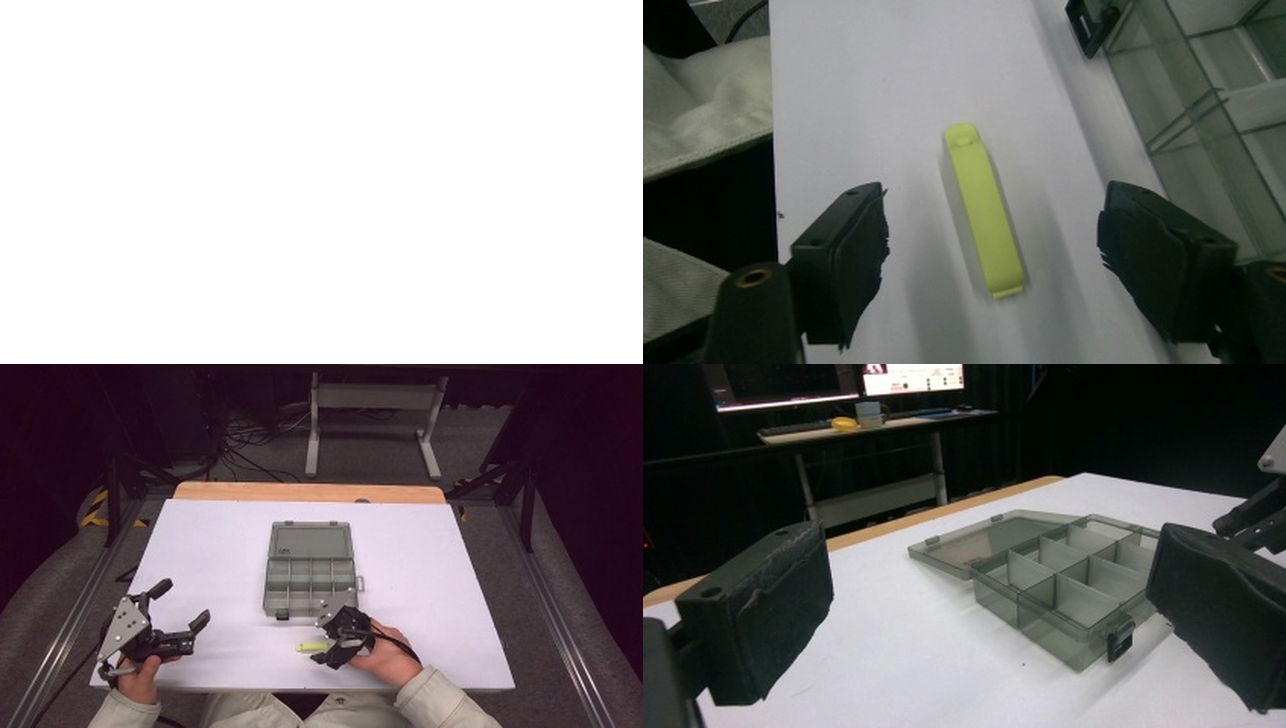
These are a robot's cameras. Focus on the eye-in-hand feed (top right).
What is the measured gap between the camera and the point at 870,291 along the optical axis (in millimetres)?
83

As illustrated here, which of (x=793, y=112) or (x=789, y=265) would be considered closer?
(x=789, y=265)

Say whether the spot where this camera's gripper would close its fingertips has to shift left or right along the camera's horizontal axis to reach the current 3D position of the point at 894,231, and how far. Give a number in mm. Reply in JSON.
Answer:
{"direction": "left", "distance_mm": 36}

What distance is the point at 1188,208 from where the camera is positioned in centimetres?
11.5

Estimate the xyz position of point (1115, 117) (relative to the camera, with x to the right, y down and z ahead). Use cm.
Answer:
(6.3, -2.7, 13.7)

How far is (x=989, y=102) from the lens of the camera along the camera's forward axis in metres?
0.14

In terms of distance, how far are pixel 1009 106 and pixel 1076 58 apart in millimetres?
39

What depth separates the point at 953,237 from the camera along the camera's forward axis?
0.12m

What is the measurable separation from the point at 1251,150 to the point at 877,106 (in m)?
0.15

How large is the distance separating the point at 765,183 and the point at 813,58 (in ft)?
0.24

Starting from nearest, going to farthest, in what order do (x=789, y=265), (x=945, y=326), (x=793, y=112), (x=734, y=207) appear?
(x=789, y=265), (x=945, y=326), (x=793, y=112), (x=734, y=207)

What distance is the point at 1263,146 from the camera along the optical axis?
0.424ft

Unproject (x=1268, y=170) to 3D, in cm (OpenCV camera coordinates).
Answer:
(11.8, -0.4, 12.7)

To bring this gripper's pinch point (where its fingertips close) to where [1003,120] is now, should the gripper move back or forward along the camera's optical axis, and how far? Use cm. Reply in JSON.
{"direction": "forward", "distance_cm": 2.6}

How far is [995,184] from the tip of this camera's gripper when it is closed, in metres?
0.01

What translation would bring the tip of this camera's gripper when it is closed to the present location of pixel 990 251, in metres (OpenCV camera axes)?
(0.001, 0.017, 0.002)

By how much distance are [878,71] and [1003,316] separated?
11.5 centimetres

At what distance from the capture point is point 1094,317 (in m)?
0.12

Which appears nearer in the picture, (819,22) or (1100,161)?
(1100,161)

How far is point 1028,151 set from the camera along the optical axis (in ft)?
0.44

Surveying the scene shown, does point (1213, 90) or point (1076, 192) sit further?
point (1076, 192)

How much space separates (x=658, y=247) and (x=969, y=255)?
0.13m

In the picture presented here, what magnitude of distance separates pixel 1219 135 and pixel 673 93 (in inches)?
10.42

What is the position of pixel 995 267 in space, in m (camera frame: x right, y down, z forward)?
(0.011, 0.029, 0.113)

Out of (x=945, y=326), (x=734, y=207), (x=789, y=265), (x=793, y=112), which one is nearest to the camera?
(x=789, y=265)

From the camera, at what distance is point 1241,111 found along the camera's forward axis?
106 mm

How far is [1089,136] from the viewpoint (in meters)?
0.14
